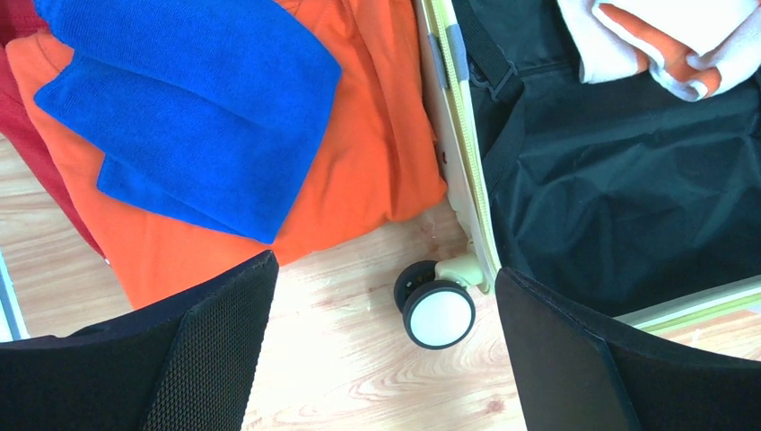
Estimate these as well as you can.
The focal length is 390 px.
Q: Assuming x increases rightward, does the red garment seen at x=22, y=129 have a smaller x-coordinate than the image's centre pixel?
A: yes
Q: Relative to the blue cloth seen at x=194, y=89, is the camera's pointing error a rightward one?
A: yes
